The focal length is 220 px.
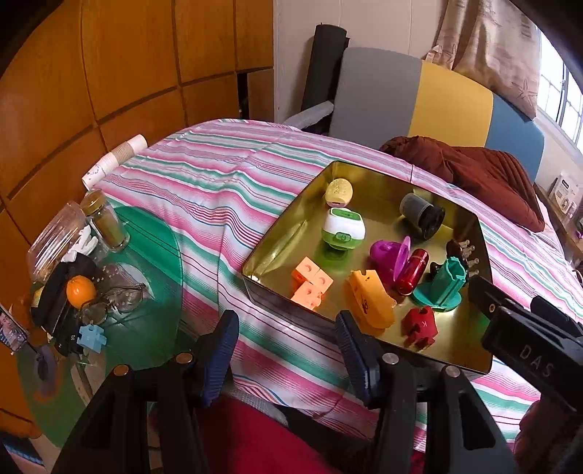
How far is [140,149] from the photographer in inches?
21.35

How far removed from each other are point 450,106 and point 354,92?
0.446m

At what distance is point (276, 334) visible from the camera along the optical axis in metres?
0.211

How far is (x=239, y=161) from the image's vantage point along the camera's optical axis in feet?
1.442

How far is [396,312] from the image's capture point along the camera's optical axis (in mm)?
224

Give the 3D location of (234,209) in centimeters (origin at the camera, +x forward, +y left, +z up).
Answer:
(31.2, 7.5, 6.4)

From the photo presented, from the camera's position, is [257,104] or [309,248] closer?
[309,248]

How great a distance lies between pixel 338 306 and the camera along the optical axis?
0.762 ft

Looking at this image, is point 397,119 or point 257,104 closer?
point 397,119

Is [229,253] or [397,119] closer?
[229,253]

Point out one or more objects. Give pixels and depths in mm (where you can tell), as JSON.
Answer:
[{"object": "purple cup", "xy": [388, 253], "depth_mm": 235}, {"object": "grey cup", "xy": [422, 215], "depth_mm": 278}, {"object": "green-and-white case", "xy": [342, 227], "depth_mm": 231}, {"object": "green glass side table", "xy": [153, 263]}]

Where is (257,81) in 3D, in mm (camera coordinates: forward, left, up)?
(987, 162, 970)

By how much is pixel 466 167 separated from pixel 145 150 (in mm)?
921

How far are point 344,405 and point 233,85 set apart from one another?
1241 mm

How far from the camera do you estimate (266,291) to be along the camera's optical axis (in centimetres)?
18.8

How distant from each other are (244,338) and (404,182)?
1.054 ft

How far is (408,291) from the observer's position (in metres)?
0.225

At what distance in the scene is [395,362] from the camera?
6.9 centimetres
